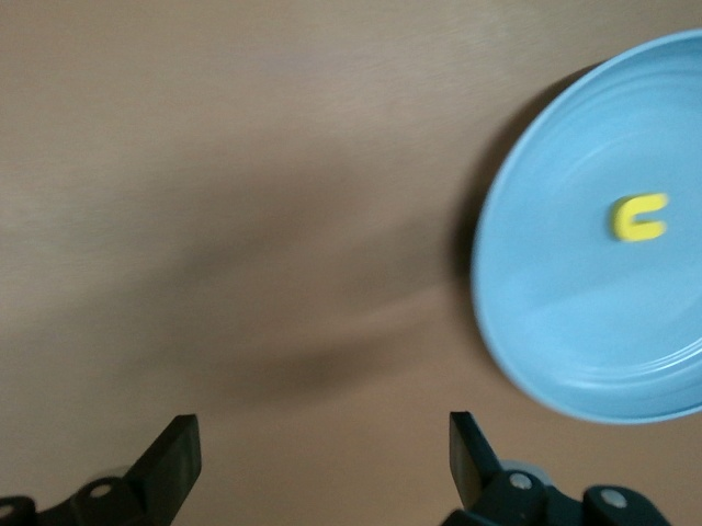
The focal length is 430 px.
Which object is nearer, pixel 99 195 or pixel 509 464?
pixel 99 195

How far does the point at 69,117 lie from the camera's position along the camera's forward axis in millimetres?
196

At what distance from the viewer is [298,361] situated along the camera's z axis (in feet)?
0.78

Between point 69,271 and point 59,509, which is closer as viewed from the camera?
point 59,509

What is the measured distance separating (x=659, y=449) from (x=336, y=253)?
244mm

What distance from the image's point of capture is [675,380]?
0.783ft

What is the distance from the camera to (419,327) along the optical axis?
235 mm

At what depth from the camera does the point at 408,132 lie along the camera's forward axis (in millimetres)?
205

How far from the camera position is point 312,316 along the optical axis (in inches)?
9.07

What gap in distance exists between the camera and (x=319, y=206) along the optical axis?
0.701 ft

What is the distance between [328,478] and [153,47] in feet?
0.83

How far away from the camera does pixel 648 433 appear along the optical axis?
264mm

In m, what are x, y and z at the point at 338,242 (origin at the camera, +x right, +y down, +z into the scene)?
(-0.008, -0.011, 0.219)

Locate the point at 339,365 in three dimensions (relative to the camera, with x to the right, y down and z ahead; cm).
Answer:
(-0.8, 5.7, 24.0)

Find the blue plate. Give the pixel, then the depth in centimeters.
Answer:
[581,319], 23.3 centimeters

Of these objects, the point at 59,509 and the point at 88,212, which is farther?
the point at 88,212

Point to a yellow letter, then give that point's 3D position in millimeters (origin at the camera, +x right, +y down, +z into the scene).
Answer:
(624,219), at (137, -23, 213)

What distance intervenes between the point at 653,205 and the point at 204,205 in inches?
8.88

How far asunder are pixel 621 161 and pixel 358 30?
0.14m
